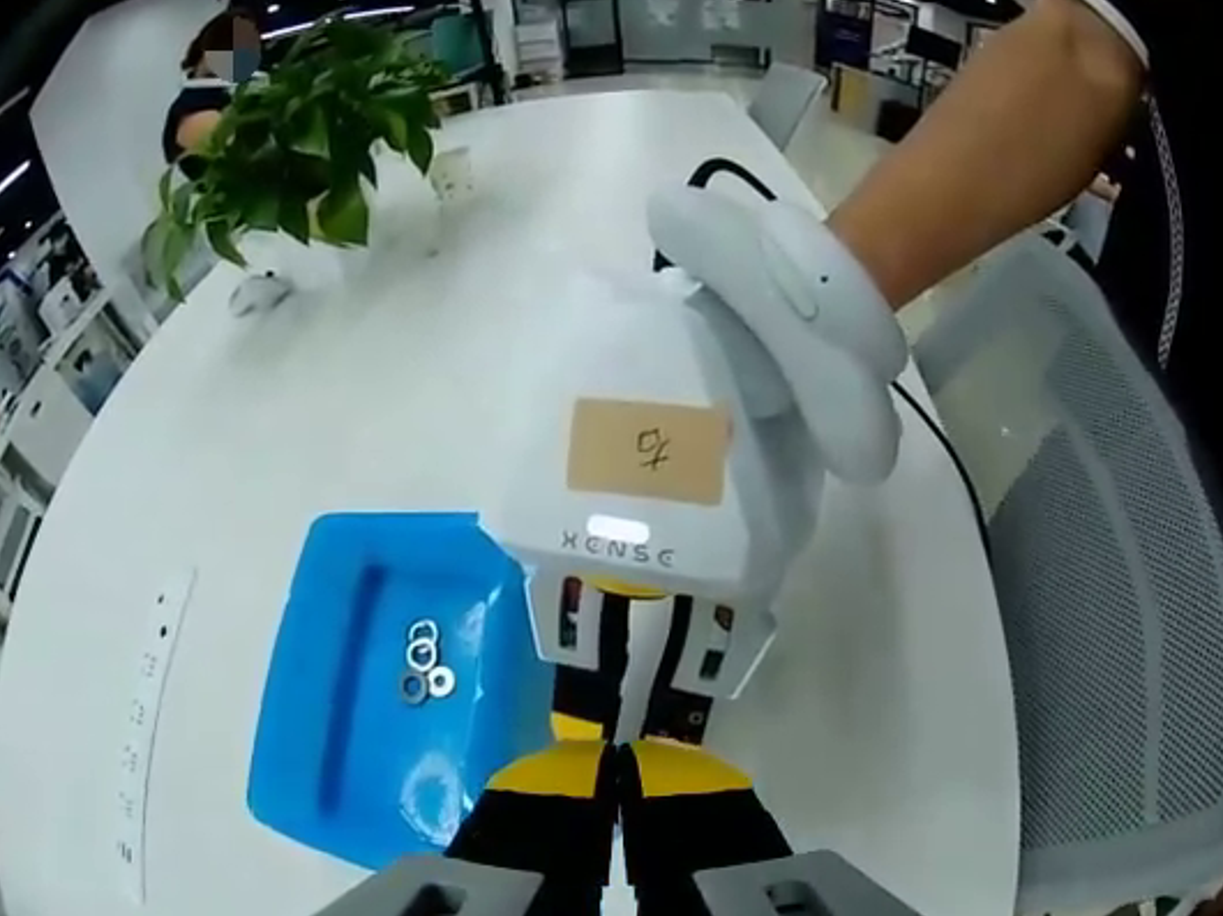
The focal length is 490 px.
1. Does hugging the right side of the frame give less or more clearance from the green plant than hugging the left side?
more
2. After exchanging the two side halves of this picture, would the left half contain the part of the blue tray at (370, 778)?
no
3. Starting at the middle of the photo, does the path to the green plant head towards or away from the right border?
away from
